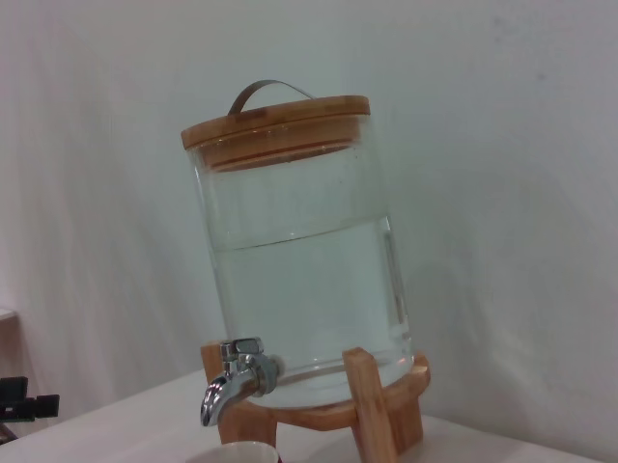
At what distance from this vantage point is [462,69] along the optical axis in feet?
1.656

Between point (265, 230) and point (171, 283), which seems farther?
point (171, 283)

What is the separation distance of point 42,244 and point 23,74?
1.522ft

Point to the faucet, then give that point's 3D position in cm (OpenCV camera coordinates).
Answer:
(238,377), at (-5.6, 10.4, 42.2)

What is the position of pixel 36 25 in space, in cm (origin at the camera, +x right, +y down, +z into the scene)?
(-62.0, -46.4, 131.2)

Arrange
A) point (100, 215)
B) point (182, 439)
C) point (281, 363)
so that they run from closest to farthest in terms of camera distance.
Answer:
point (281, 363), point (182, 439), point (100, 215)

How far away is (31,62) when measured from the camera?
139.0cm

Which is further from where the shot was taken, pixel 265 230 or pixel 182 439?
pixel 182 439

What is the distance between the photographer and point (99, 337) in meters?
1.415

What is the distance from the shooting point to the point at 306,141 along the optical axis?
407 mm

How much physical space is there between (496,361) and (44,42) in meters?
1.192

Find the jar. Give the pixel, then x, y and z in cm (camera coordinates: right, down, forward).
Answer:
[299,260], at (-1.1, 2.0, 42.2)

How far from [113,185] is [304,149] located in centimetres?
84.5

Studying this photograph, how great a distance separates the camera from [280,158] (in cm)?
40.8

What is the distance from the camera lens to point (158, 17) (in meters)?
0.883

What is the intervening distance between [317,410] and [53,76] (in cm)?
114.3

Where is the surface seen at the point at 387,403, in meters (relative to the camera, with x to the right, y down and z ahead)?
(0.051, 0.120, 0.416)

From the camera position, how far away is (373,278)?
43.7 centimetres

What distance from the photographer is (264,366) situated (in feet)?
1.418
